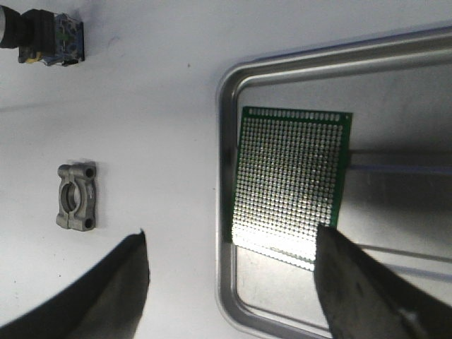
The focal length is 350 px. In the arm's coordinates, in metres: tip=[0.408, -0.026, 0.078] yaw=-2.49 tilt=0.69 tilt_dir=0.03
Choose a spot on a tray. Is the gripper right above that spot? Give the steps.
Tray: pixel (393, 81)
Where the gripper would land: (310, 226)
Gap right in the picture ≈ 0.039 m
Gap up in the picture ≈ 0.066 m
Picture right, in the arm's axes = (cos(yaw), sin(yaw)) = (cos(-2.49), sin(-2.49)) = (-0.795, -0.606)
Picture up, in the arm's axes = (-sin(yaw), cos(yaw)) = (0.606, -0.795)
Move = gap right · picture right + gap up · picture up = 0.039 · (-0.795, -0.606) + 0.066 · (0.606, -0.795) = (0.009, -0.076) m
Goal = tip + move = (0.408, -0.026) + (0.009, -0.076) = (0.417, -0.102) m
Length of the move = √(0.009² + (-0.076)²) = 0.077 m
Lined up (within 0.02 m)? 0.077 ≥ 0.02, so no
